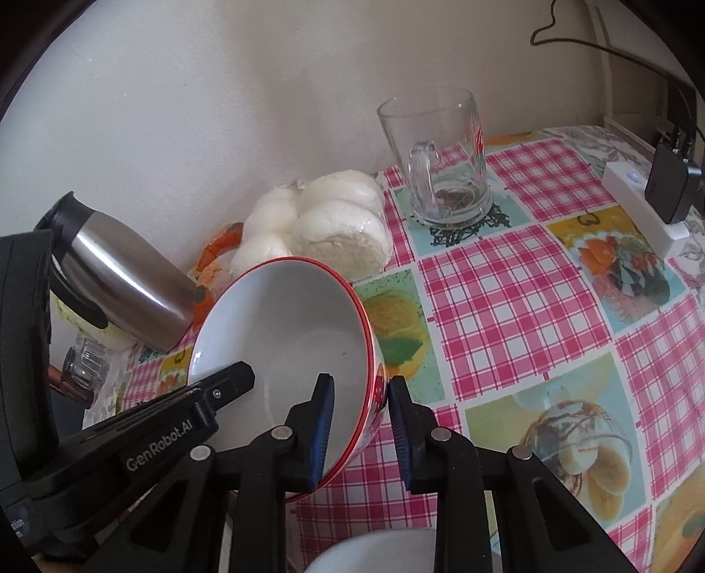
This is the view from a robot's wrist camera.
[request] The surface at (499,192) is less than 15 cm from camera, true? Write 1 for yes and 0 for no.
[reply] 0
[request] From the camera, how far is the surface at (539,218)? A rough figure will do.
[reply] 20 cm.
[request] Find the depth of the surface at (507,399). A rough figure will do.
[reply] 14 cm.
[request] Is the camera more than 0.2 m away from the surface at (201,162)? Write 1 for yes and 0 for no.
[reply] 1
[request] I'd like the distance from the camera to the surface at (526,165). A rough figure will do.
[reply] 24 cm.
